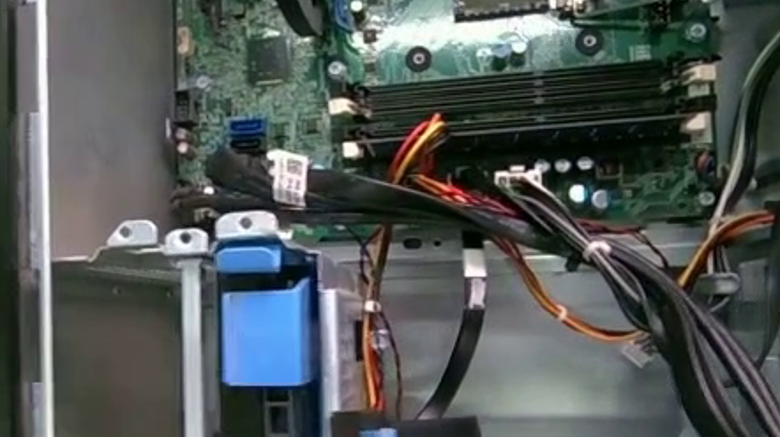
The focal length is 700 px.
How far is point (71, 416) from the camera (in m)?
0.24
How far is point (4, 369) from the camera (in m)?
0.19
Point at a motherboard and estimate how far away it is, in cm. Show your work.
Location: (525, 7)
Edges: (177, 49), (713, 49)
Apparent size = 713 − 177 = 536 px
True size ≈ 24.1 cm
Distance = focal length × true size / apparent size = 700 × 24.1 / 536 = 31.5 cm
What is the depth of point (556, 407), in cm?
32.3
